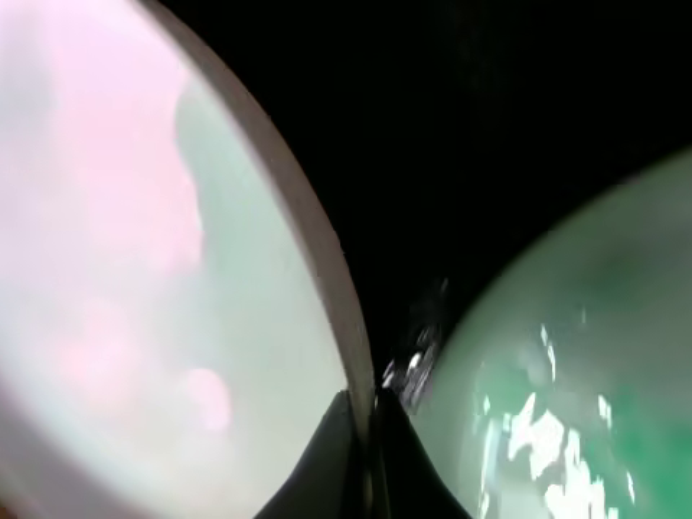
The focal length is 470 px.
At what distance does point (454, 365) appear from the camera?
123mm

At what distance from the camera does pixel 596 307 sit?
107 millimetres

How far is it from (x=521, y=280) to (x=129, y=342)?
0.354ft

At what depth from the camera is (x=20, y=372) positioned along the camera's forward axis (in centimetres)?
16.0

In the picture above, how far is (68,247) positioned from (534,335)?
12.7cm

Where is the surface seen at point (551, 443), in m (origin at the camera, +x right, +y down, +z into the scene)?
(0.054, 0.048, 0.120)

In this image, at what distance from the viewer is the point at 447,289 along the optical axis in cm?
11.8

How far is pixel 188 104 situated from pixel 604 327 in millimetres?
108

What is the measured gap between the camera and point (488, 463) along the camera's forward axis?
0.421ft

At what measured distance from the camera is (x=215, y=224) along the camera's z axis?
110 millimetres

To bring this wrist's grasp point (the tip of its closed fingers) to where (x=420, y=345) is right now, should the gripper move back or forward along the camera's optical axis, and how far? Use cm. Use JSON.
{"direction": "forward", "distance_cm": 3.0}

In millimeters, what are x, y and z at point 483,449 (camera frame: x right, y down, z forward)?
(38, 52, 127)

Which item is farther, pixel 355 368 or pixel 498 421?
pixel 498 421

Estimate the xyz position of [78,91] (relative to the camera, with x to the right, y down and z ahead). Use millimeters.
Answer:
(-65, -41, 114)

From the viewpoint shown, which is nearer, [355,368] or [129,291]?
[355,368]

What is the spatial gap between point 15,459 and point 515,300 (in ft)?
0.56

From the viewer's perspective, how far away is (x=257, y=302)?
0.362 feet

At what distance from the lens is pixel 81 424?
0.16m

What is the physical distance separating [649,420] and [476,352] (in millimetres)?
43

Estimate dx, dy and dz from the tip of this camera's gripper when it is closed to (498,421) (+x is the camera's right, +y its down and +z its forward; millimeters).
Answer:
(38, 9, 29)

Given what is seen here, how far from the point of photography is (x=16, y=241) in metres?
0.14

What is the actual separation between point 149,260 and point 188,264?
0.01 meters

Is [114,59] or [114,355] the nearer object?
[114,59]

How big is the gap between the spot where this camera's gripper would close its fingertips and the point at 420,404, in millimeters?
39

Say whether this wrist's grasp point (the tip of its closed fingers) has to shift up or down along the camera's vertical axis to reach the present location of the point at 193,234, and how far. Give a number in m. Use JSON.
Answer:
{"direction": "up", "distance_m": 0.041}
